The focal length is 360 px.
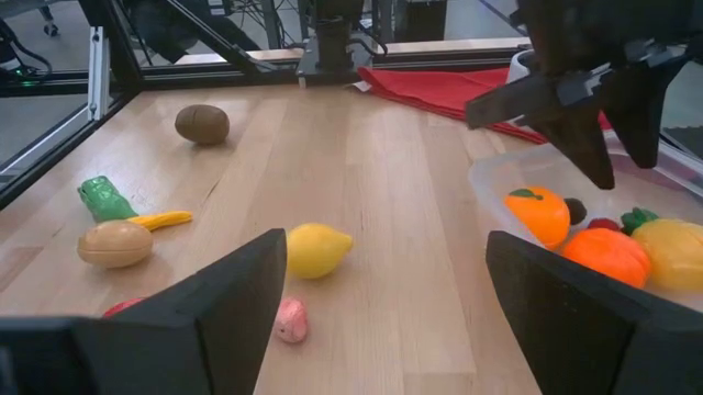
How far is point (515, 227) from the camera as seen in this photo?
230mm

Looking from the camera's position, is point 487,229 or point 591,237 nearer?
point 591,237

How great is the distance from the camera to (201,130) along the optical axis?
0.446 m

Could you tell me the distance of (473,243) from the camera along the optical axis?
310mm

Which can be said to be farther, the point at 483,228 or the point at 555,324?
the point at 483,228

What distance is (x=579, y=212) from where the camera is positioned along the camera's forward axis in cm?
30.7

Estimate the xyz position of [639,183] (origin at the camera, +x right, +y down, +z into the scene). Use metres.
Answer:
(0.291, -0.011, 0.356)

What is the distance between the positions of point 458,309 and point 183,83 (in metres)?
0.587

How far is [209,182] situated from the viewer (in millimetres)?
404

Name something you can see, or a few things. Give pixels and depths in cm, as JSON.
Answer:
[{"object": "yellow lemon", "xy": [319, 247], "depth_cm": 27.1}]

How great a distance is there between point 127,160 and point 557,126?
18.69 inches

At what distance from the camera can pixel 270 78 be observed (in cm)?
60.9

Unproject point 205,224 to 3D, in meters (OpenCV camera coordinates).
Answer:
(-0.142, 0.029, 0.350)

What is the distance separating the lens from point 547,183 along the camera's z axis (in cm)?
34.5

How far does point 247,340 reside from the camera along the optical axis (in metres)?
0.080

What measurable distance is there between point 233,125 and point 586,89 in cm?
42.5

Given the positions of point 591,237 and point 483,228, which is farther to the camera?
point 483,228

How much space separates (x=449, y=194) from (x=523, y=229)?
5.35 inches
